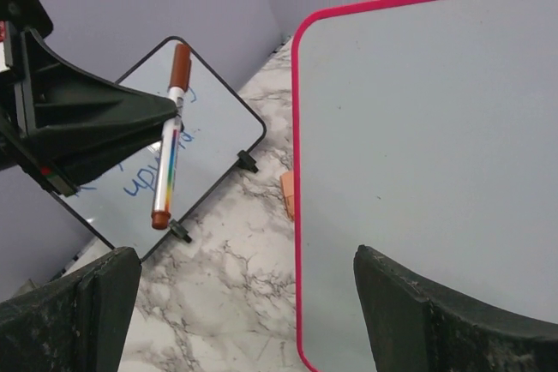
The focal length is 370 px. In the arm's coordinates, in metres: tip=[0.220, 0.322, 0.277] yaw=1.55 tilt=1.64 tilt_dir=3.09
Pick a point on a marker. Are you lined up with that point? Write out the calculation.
Marker: pixel (182, 57)
Going straight down, the gripper lands: below the image
Error right in the image: about -0.038 m
Error up in the image: about 0.157 m
Image right, in the arm's axes = (cos(yaw), sin(yaw)) = (cos(1.55), sin(1.55)) = (0.021, 1.000)
Image up, in the arm's axes = (-sin(yaw), cos(yaw)) = (-1.000, 0.021)
Move = error right * image right + error up * image up = -0.038 * (0.021, 1.000) + 0.157 * (-1.000, 0.021) = (-0.158, -0.035) m
Goal = tip + move = (0.220, 0.322) + (-0.158, -0.035) = (0.062, 0.287) m
Distance to move = sqrt((-0.158)^2 + (-0.035)^2) = 0.162 m
Lined up (within 0.02 m)? 0.162 >= 0.02, so no
